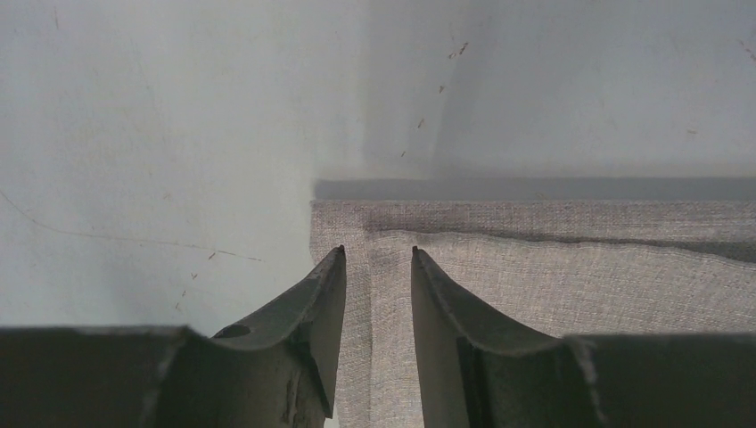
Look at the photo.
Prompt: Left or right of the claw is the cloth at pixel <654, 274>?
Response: right

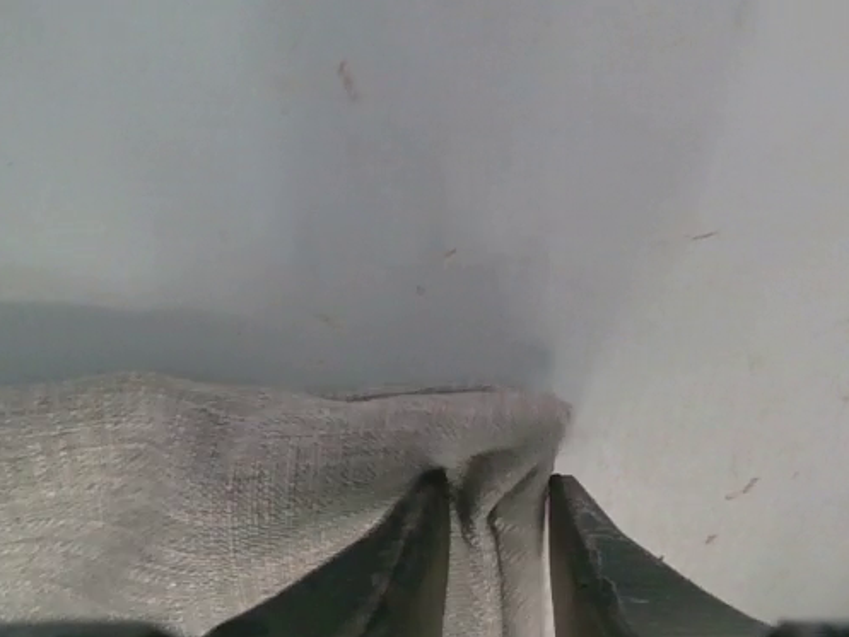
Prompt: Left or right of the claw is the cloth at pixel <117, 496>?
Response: left

